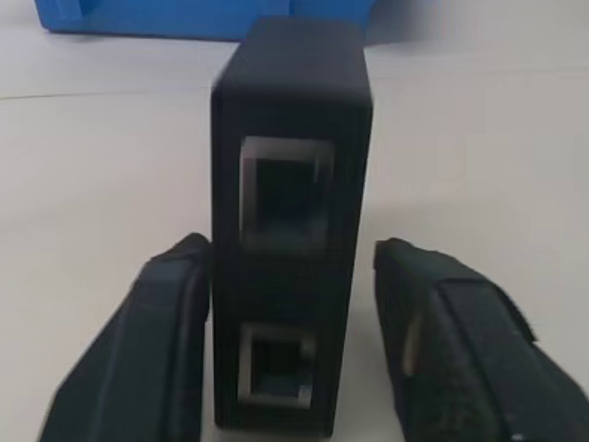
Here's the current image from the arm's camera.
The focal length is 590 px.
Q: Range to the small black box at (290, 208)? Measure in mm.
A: ~84 mm.
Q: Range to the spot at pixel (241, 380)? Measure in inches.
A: ~3.8 in.
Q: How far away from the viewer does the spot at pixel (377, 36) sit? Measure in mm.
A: ~268 mm.
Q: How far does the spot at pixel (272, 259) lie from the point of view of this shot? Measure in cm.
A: ~8.8 cm.
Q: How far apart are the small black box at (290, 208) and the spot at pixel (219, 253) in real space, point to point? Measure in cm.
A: ~1.3 cm.
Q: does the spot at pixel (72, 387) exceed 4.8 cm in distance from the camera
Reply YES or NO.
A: YES.
